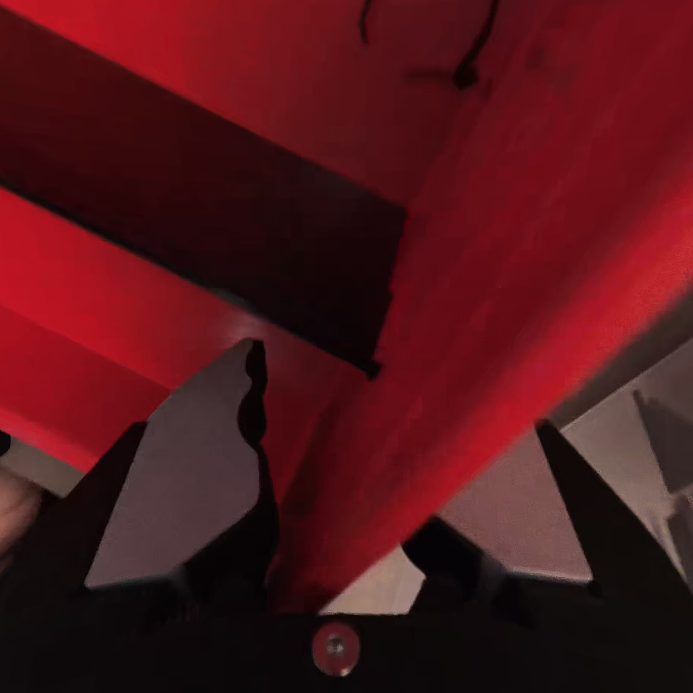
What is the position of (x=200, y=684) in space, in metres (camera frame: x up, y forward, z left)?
(-0.039, 0.045, 0.017)

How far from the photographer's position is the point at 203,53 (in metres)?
0.117

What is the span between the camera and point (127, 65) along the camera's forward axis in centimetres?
12.4

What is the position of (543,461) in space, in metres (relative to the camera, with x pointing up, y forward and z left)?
(-0.023, 0.081, -0.040)

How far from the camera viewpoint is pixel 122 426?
0.190m

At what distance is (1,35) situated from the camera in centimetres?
11.1

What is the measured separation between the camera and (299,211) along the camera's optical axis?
10.3cm

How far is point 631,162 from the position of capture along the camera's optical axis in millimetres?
35

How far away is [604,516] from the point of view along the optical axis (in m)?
0.070

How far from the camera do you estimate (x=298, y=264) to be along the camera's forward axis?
0.087 meters

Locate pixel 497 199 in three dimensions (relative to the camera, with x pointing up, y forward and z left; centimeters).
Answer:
(2.1, 6.0, -2.2)

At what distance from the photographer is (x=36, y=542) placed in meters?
0.065
